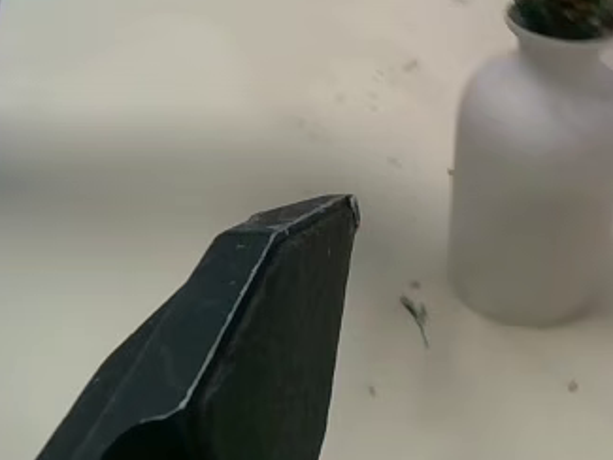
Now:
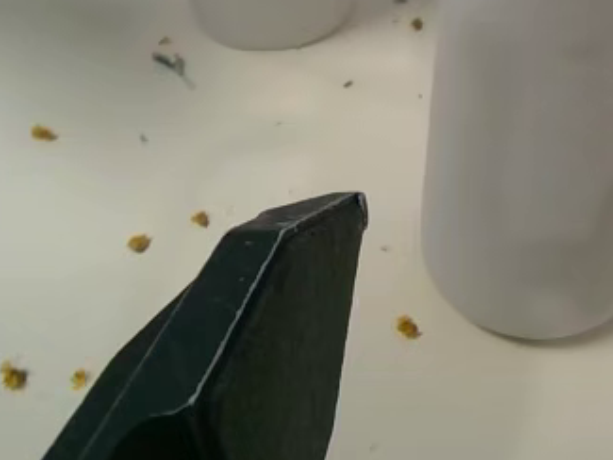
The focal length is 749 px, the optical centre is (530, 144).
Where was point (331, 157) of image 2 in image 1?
out of view
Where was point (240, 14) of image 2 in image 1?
[492, 287]
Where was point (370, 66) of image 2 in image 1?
[598, 370]
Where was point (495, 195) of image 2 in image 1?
out of view
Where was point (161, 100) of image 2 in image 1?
[399, 351]
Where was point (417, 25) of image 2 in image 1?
out of view
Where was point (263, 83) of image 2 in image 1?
[493, 360]
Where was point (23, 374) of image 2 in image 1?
out of view
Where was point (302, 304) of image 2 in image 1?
on the gripper
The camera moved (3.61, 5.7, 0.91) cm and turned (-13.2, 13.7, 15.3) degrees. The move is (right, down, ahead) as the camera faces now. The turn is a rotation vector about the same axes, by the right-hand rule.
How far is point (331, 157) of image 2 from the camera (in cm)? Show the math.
Match in image 1: out of view, so can't triangulate
Estimated depth: about 29.3 cm
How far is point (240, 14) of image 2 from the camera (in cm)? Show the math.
Match in image 1: (492, 287)
Lens distortion: small
Without the rotation = (492, 287) rotated by (13.2, -13.7, -15.3) degrees = (328, 145)
Disparity in y = 145 - 14 = 131 px
Pixels from centre = 145 - 144 = 1 px
Depth = (focal length * move down - pixels from centre * move ahead) / disparity = (749 * 5.7 - 1 * 0.91) / 131 = (4269.3 - 0.91) / 131 = 4268.39 / 131 = 32.6 cm
